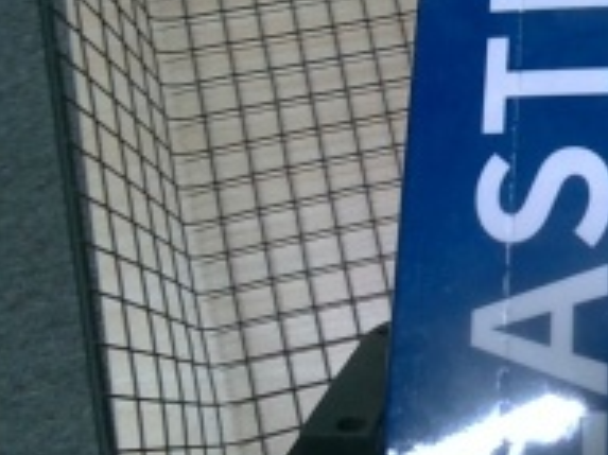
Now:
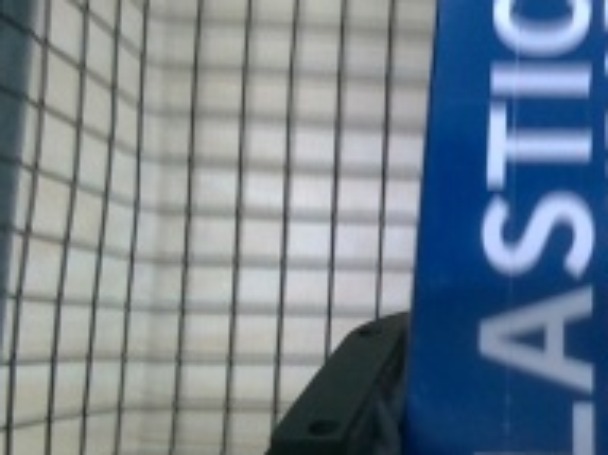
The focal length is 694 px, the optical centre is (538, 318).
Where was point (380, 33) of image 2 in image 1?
[366, 225]
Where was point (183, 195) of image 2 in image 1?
[247, 387]
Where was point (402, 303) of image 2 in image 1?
hidden
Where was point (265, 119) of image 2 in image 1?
[296, 312]
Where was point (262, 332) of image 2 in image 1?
out of view
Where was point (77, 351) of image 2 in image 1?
out of view
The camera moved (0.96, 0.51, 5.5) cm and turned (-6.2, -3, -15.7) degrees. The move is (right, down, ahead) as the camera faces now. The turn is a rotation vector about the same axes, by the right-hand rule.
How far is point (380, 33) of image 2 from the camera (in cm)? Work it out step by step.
In image 1: (366, 225)
Lens distortion: small
Without the rotation = (366, 225) rotated by (6.2, 3, 15.7) degrees = (442, 110)
Shift in y = 110 − 33 = 77 px
Pixels from centre = 110 − 318 = -208 px
Depth = (focal length × move down − pixels from centre × move ahead) / shift = (694 × 0.51 − (-208) × 5.5) / 77 = (353.94 − (-1144)) / 77 = 1497.94 / 77 = 19.5 cm
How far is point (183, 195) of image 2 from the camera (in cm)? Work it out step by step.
In image 1: (247, 387)
Lens distortion: small
Without the rotation = (247, 387) rotated by (6.2, 3, 15.7) degrees = (291, 237)
Shift in x = 291 − 183 = 108 px
Pixels from centre = 291 − 538 = -247 px
Depth = (focal length × move right − pixels from centre × move ahead) / shift = (694 × 0.96 − (-247) × 5.5) / 108 = (666.24 − (-1358.5)) / 108 = 2024.74 / 108 = 18.7 cm
